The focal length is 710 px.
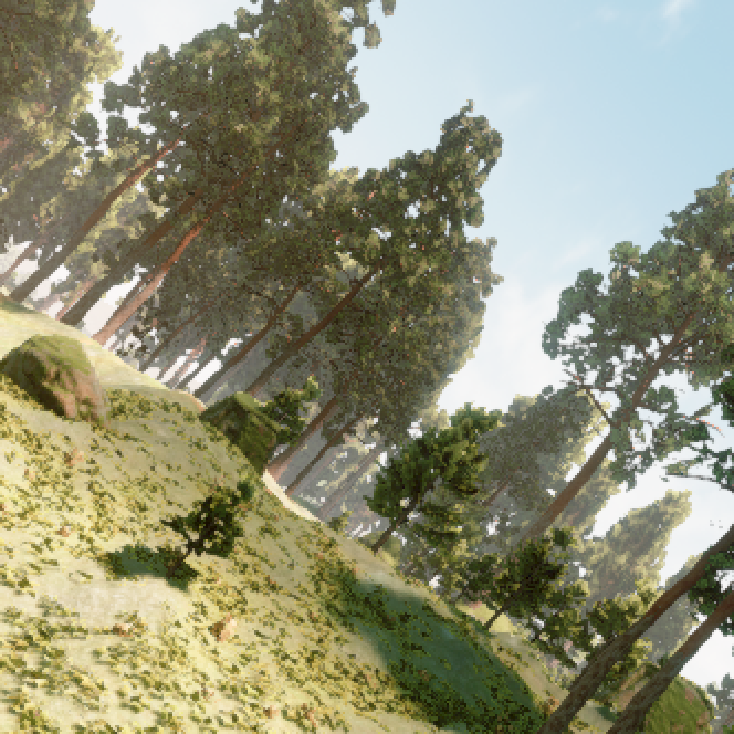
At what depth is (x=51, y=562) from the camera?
18.2m

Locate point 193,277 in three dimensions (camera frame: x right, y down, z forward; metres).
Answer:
(-16.79, -7.98, 70.83)

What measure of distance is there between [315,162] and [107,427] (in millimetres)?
37627

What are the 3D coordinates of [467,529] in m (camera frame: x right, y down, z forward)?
(8.60, 14.18, 59.28)

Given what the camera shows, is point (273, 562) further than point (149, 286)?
No

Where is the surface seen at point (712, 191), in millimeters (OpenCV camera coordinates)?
(32549, -15776, 70974)

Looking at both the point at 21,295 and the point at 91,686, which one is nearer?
the point at 91,686

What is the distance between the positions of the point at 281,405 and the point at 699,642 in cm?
2519

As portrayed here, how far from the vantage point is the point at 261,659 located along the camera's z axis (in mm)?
18323

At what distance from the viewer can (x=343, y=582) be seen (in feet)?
90.5

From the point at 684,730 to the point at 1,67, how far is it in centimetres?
6904

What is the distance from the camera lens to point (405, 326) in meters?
68.1

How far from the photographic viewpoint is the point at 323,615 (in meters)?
23.0

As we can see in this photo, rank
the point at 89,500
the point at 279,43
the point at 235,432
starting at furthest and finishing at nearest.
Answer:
the point at 279,43
the point at 235,432
the point at 89,500

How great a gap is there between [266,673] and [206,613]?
2544 mm

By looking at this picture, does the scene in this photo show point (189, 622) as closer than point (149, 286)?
Yes

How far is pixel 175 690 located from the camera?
15.2 m

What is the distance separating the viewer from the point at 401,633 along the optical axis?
25.3 metres

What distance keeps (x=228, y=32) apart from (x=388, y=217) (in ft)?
77.4

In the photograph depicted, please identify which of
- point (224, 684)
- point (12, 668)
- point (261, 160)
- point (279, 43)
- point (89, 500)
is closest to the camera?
point (12, 668)

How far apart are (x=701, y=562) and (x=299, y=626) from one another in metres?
14.7

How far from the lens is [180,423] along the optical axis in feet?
117

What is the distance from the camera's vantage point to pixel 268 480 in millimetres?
52960
